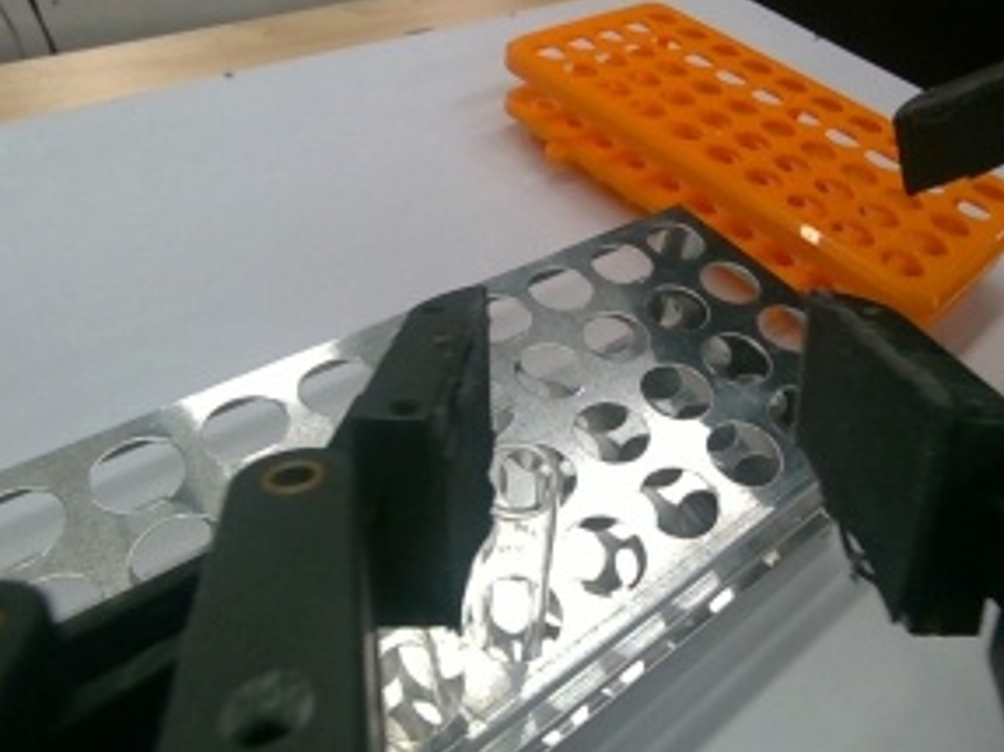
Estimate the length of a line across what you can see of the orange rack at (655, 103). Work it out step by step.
Real size ≈ 24.4 cm
Edges: (521, 38), (981, 274)
Apparent size = √((981 - 521)² + (274 - 38)²) = 517 px
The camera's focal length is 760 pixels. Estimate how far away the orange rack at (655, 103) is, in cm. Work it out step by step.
Depth = focal length · real size / apparent size = 760 · 24.4 / 517 = 35.9 cm
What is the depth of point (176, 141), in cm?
36.9
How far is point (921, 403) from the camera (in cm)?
7.9
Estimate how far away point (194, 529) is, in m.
0.152
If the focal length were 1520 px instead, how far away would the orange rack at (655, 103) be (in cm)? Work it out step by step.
Depth = focal length · real size / apparent size = 1520 · 24.4 / 517 = 71.7 cm
